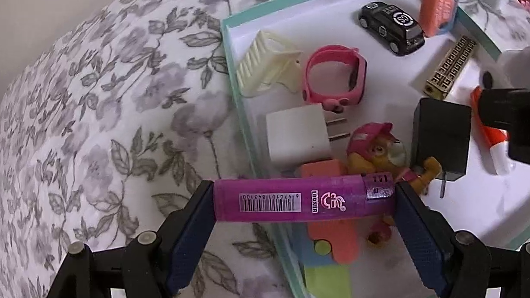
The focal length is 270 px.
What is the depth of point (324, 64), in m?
0.24
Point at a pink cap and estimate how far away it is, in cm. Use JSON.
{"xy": [369, 132], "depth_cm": 16.2}
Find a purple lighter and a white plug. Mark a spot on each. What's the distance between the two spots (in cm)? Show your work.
Purple lighter: pixel (304, 201), depth ≈ 10.6 cm
White plug: pixel (300, 140), depth ≈ 17.8 cm
Difference across the image ≈ 1.9 cm
Depth difference = 17.8 - 10.6 = 7.2 cm
Distance = √(difference across the image² + depth difference²) = √(1.9² + 7.2²) = 7.4 cm
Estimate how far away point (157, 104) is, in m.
0.26
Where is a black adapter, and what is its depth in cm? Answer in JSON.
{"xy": [442, 137], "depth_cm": 16.0}
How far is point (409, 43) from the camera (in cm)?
21.5
